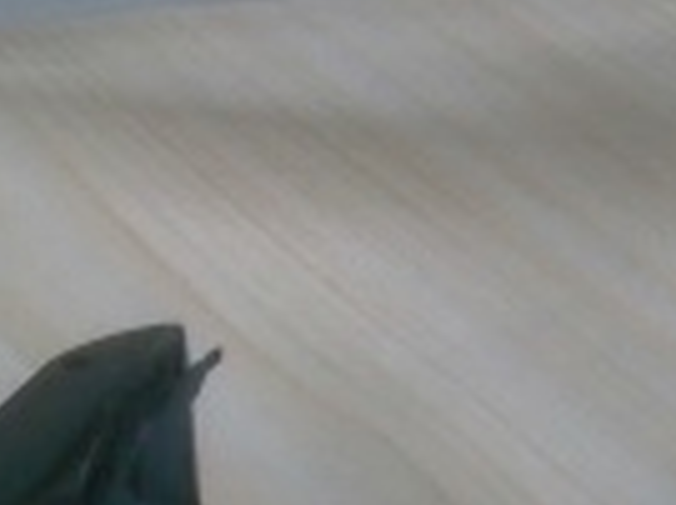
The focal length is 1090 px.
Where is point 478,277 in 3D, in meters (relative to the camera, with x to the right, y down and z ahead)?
(0.019, 0.003, 0.144)

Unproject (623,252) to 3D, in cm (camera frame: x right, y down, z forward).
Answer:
(3.8, 0.0, 14.3)

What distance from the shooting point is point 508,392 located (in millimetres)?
135

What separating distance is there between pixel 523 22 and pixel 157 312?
6.9 centimetres

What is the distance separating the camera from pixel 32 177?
161mm

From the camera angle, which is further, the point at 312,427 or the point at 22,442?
the point at 312,427

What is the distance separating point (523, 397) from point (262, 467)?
0.110ft

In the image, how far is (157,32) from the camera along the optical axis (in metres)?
0.172

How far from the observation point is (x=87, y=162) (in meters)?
0.161

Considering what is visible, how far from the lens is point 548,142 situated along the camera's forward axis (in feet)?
0.502

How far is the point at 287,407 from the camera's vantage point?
0.139m

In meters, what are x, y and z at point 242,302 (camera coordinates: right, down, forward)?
(-0.012, 0.007, 0.146)

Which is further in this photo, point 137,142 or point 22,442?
point 137,142

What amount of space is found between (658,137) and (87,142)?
0.082 meters

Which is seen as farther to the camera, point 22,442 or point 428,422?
point 428,422

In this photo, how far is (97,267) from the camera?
0.152 metres

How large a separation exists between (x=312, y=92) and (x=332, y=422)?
0.169 ft

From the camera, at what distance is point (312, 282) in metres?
0.147

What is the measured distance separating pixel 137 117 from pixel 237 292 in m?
0.034

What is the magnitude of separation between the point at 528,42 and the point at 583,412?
0.195 ft

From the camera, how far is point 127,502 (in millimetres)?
80
